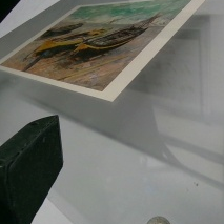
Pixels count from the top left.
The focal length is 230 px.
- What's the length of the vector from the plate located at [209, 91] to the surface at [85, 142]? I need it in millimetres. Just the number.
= 106
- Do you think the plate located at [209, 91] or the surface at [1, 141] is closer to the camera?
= plate located at [209, 91]
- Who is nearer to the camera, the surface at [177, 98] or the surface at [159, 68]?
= surface at [177, 98]
